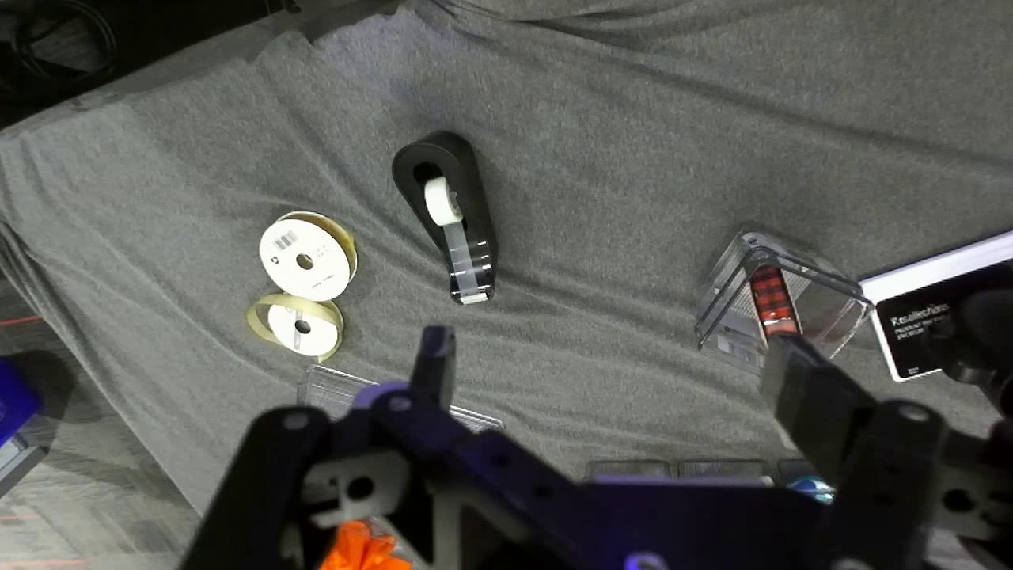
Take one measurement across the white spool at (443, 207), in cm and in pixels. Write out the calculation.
True size ≈ 4.3 cm
Endpoints: (433, 179), (449, 224)
Apparent size = √((449 − 433)² + (224 − 179)²) = 48 px
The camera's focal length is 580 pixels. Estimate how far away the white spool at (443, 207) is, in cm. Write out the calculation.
Depth = focal length × true size ÷ apparent size = 580 × 4.3 ÷ 48 = 52.0 cm
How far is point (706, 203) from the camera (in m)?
0.528
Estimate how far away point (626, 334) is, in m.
0.621
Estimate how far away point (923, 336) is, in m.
0.547
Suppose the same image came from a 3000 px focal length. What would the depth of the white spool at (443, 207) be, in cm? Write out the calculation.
Depth = focal length × true size ÷ apparent size = 3000 × 4.3 ÷ 48 = 268.8 cm
